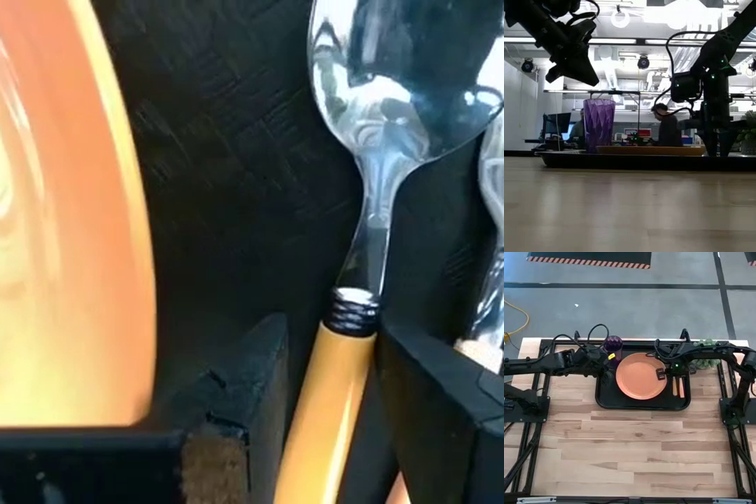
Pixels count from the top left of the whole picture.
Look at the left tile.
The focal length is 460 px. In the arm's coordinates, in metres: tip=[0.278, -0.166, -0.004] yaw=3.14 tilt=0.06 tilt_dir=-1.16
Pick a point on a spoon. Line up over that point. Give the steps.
Spoon: at (361, 167)
Spot straight below the gripper: (337, 331)
Offset right in the image ≈ 0.004 m
Offset up in the image ≈ 0.039 m
Image right, in the arm's axes = (cos(yaw), sin(yaw)) = (cos(3.14), sin(3.14)) = (-1.000, 0.002)
Image up, in the arm's axes = (-sin(yaw), cos(yaw)) = (-0.002, -1.000)
Move = offset right * image right + offset up * image up = 0.004 * (-1.000, 0.002) + 0.039 * (-0.002, -1.000) = (-0.004, -0.039) m
Target = tip + move = (0.278, -0.166) + (-0.004, -0.039) = (0.274, -0.205) m
Distance to move = sqrt((-0.004)^2 + (-0.039)^2) = 0.039 m
Lined up before the move (within 0.02 m)? 0.039 >= 0.02, so no
